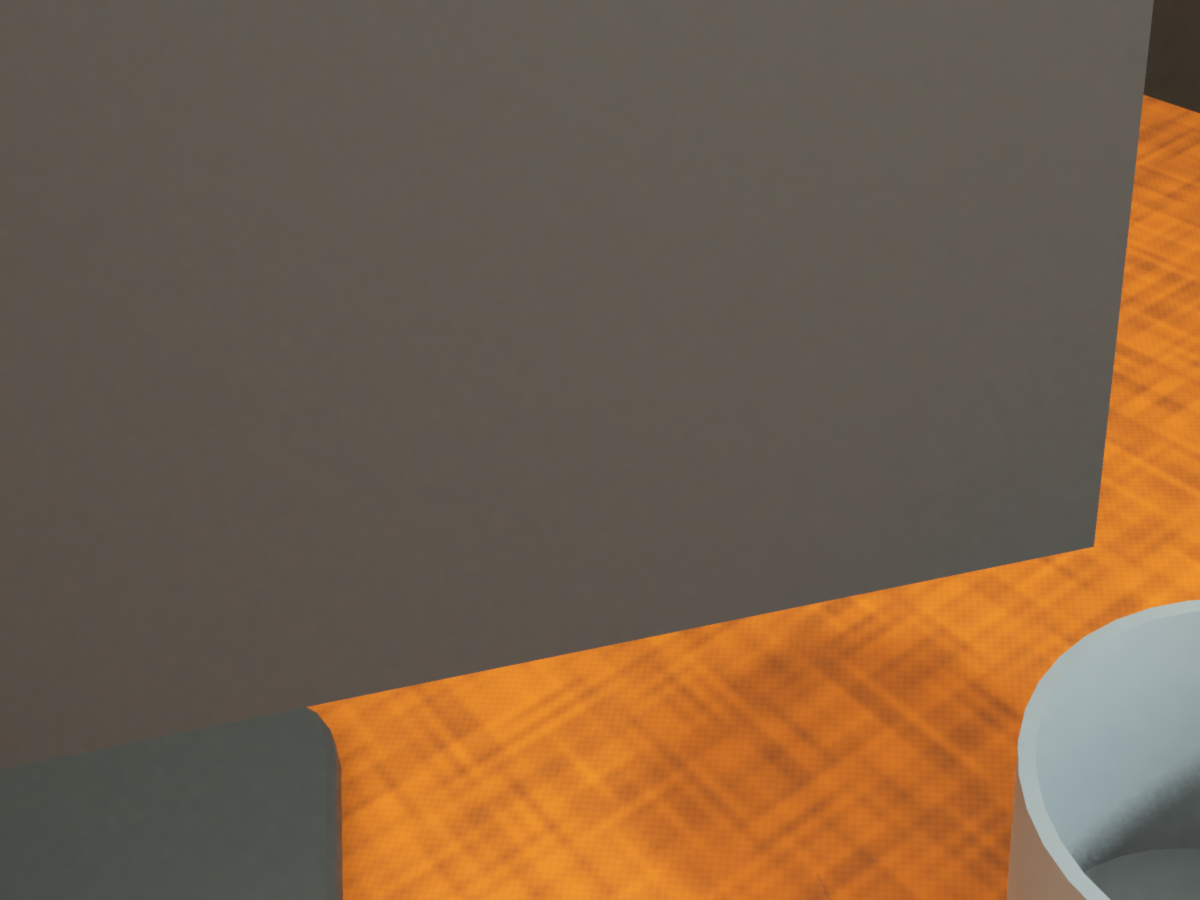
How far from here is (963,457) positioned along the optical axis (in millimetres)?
256

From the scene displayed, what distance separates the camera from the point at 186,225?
20.7cm

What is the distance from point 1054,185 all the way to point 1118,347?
10.50 inches

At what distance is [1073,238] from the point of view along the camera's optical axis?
0.760 feet

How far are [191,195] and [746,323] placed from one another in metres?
0.087

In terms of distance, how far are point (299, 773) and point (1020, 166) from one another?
0.234 meters

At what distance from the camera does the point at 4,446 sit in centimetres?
22.5

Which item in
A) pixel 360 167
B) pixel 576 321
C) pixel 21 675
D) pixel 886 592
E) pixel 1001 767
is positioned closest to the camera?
pixel 360 167

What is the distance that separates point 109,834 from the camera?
35.5 cm

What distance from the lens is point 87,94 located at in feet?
0.635

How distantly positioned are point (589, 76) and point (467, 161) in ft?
0.070

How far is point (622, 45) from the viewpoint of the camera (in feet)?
0.659

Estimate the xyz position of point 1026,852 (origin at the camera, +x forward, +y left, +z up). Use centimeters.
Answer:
(25.0, -7.4, -7.0)

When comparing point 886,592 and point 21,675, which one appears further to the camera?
point 886,592

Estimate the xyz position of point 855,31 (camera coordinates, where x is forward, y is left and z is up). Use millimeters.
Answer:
(205, -36, 59)

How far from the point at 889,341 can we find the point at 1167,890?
154 mm

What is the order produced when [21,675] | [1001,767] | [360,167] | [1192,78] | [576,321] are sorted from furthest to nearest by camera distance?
[1192,78], [1001,767], [21,675], [576,321], [360,167]

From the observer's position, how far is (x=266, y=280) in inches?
8.44

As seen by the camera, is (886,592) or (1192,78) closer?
(886,592)

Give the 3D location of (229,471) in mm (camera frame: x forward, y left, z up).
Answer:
(234, 60, -3)

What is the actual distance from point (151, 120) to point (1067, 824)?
0.227 m

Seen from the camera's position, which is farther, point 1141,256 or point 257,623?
point 1141,256

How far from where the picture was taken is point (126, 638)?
0.252 meters
